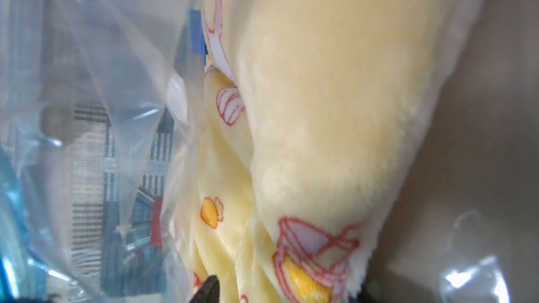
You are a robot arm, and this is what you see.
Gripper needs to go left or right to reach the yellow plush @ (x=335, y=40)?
right
